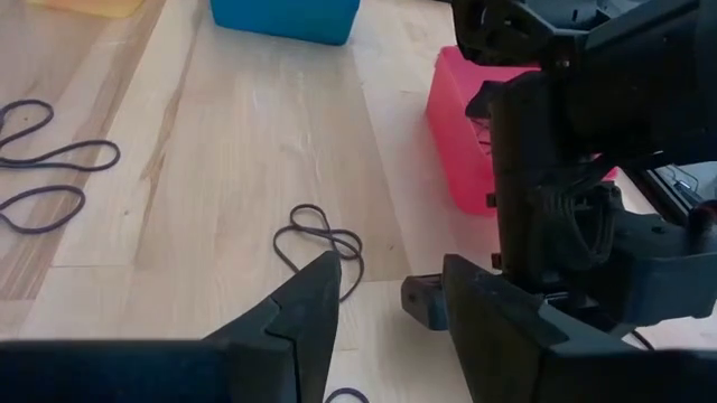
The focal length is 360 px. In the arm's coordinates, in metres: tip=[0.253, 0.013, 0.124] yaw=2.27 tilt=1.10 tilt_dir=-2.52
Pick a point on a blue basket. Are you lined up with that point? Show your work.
Blue basket: at (307, 20)
Going straight down, the gripper lands at: (344, 391)
Error right in the picture ≈ -0.063 m
Error up in the picture ≈ 0.405 m
Picture right, in the arm's axes = (cos(yaw), sin(yaw)) = (cos(2.27), sin(2.27)) = (-0.644, 0.765)
Picture up, in the arm's axes = (-sin(yaw), cos(yaw)) = (-0.765, -0.644)
Move = error right × picture right + error up × picture up = -0.063 × (-0.644, 0.765) + 0.405 × (-0.765, -0.644) = (-0.269, -0.309) m
Goal = tip + move = (0.253, 0.013) + (-0.269, -0.309) = (-0.016, -0.296) m
Distance to move = √((-0.269)² + (-0.309)²) = 0.410 m
Lined up (within 0.02 m)? 0.410 ≥ 0.02, so no
